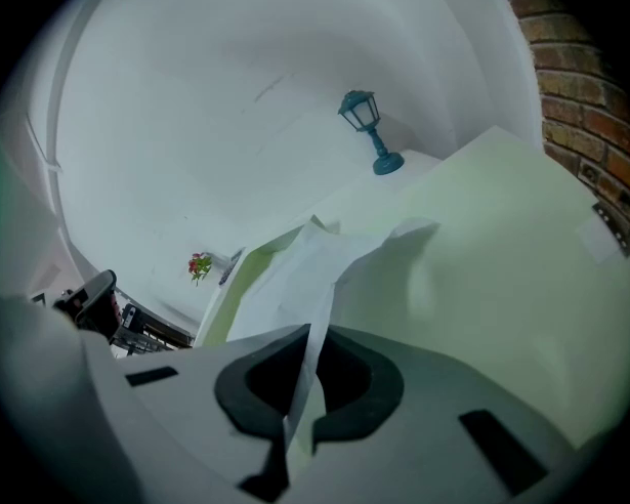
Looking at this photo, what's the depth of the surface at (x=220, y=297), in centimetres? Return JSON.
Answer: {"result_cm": 29.1}
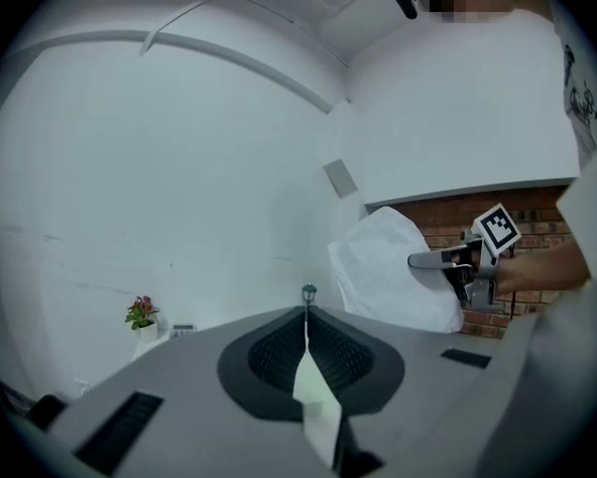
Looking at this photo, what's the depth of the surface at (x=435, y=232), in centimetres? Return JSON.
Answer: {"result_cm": 63.6}
